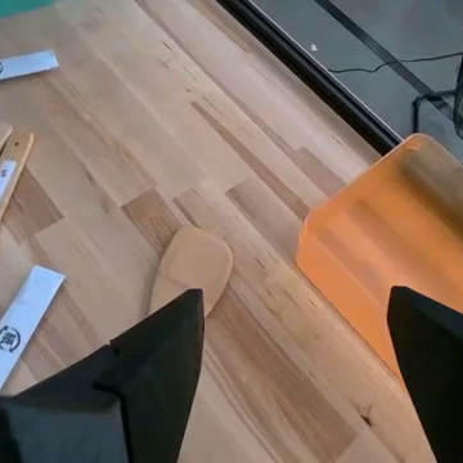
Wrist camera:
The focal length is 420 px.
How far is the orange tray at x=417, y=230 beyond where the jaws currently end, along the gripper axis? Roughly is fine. 32cm
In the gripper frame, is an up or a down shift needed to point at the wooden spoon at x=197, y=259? down
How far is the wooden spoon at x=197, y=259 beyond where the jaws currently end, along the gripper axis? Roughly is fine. 25cm
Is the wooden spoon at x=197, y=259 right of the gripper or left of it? left
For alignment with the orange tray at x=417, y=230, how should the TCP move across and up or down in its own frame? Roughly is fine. right: 15cm, down: 10cm
